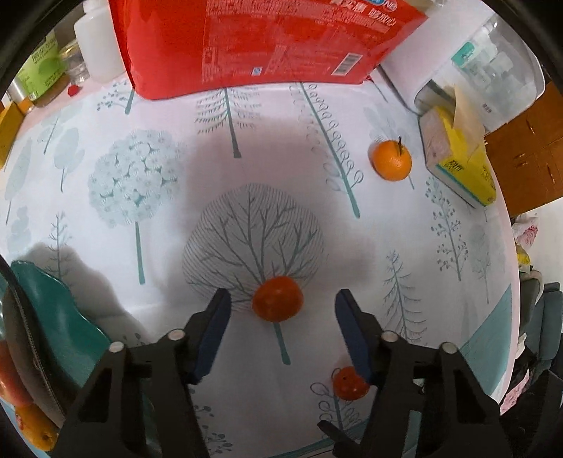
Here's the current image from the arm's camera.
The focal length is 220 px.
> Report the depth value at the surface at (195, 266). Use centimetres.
13.2 centimetres
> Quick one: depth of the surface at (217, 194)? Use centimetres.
14.6 centimetres
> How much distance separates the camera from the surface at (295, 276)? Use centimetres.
14.7 centimetres
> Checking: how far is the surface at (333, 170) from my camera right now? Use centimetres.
17.4 centimetres
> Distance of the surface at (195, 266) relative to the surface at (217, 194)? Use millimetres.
52 millimetres
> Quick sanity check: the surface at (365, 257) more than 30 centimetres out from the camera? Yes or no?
No
